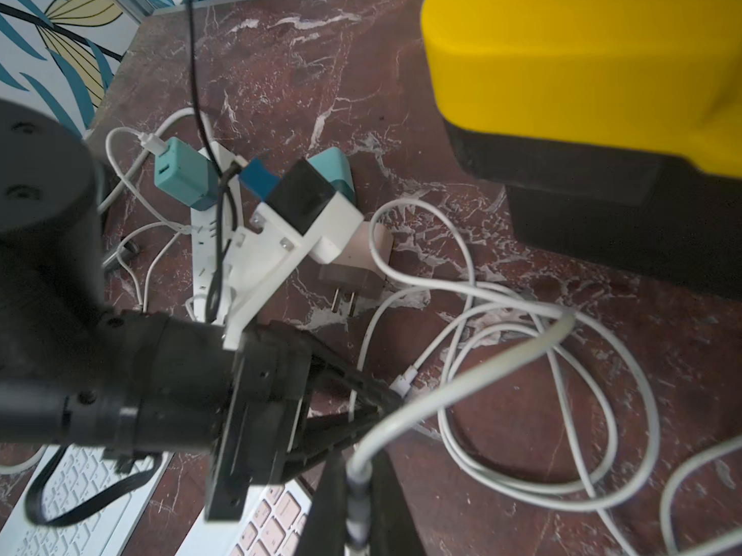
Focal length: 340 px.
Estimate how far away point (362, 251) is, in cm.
22.6
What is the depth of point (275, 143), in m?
0.34
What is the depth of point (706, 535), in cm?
14.4
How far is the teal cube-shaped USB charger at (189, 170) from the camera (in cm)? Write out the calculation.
True size ≈ 4.2 cm
Endpoints: (174, 197), (200, 154)
Size in pixels = √((200 - 174)² + (197 - 154)²) = 50 px
Distance = focal length · true size / size in pixels = 340 · 4.2 / 50 = 28.6 cm
